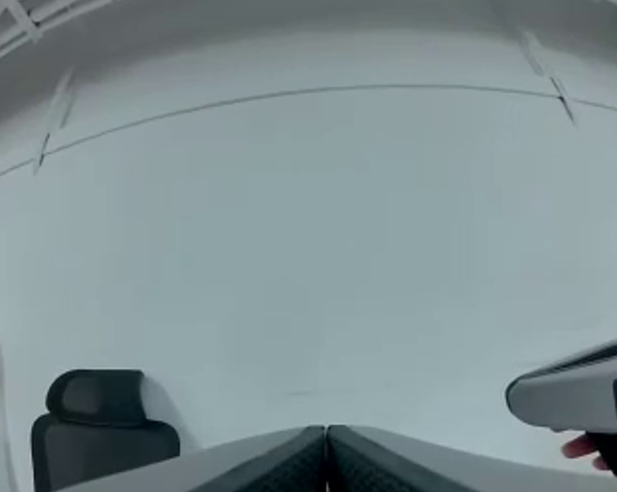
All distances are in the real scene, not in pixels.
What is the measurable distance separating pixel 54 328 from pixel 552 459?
1.754 m

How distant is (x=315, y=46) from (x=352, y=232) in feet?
3.136

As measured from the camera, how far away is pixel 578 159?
995 mm

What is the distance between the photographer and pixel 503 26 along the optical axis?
132.9 centimetres

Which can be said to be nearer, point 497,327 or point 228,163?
point 497,327

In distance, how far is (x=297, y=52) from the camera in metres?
1.262

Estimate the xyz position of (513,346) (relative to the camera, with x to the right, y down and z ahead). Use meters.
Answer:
(0.627, 0.297, 0.758)

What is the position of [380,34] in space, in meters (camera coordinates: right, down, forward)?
(0.333, -1.038, 1.290)

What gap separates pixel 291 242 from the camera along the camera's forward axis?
93.2 cm

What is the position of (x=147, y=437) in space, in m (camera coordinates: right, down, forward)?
(-0.458, 0.519, 0.673)

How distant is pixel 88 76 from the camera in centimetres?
138.8

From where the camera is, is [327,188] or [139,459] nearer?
[139,459]

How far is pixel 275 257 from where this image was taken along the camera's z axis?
91.8 cm

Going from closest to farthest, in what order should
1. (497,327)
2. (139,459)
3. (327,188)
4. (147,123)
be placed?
(139,459) → (497,327) → (327,188) → (147,123)

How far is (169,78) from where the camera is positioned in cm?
127.5

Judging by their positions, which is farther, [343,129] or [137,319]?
[343,129]

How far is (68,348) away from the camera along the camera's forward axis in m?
0.863

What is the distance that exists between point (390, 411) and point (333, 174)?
2.533 feet

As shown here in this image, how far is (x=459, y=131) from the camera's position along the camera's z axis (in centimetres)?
105.6

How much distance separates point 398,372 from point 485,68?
1411mm

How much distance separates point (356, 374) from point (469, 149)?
908 millimetres

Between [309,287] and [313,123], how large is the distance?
627 millimetres

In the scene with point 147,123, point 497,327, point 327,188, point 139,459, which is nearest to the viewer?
point 139,459
